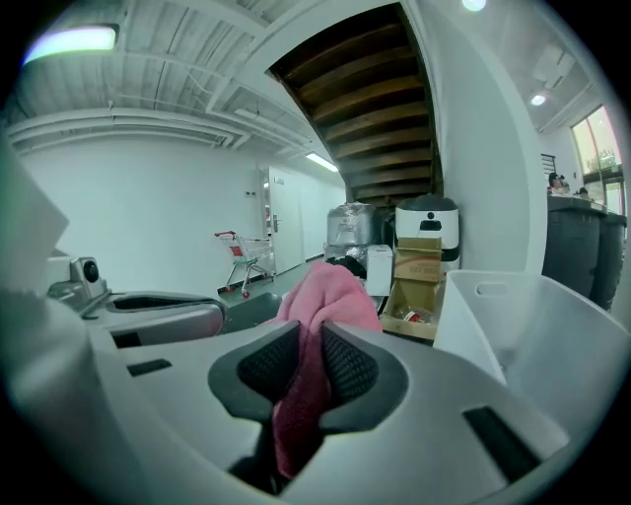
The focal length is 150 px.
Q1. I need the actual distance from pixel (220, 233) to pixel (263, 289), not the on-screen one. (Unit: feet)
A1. 3.4 feet

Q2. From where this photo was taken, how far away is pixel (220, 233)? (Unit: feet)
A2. 5.9 feet

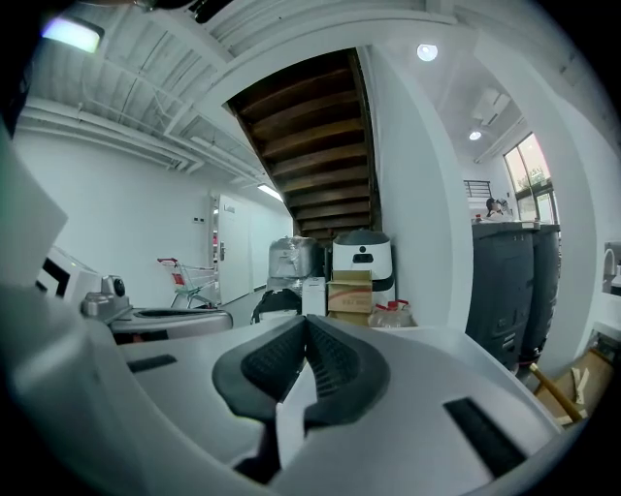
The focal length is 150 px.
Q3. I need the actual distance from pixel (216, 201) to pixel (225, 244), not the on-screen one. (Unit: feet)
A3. 2.6 feet

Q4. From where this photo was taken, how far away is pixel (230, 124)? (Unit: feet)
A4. 4.0 feet

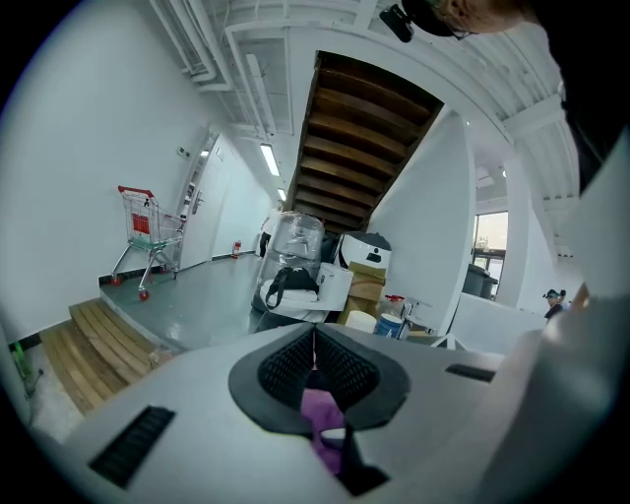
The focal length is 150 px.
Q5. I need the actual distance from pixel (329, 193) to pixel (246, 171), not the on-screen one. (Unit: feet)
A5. 6.9 feet

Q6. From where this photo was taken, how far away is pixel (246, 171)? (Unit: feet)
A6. 9.5 feet

